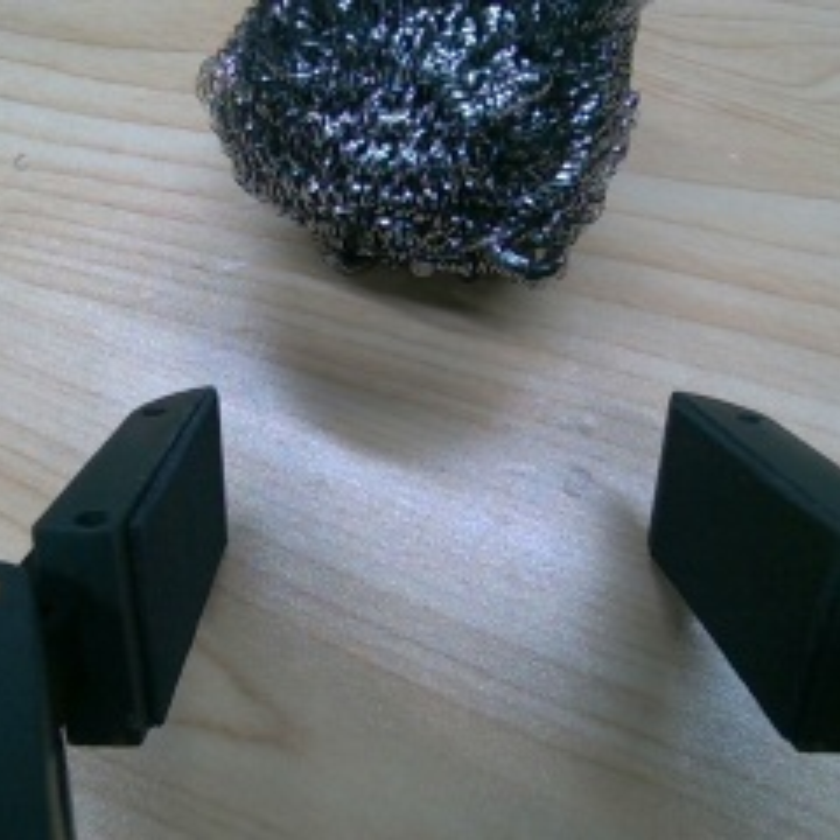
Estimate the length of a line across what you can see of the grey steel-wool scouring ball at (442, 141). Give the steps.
Physical size ≈ 4.4 cm
Edge pixels: (222, 141), (624, 141)
Size in the image = 624 - 222 = 402 px
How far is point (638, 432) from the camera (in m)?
0.12
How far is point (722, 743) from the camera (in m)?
0.10
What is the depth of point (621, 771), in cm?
9.3
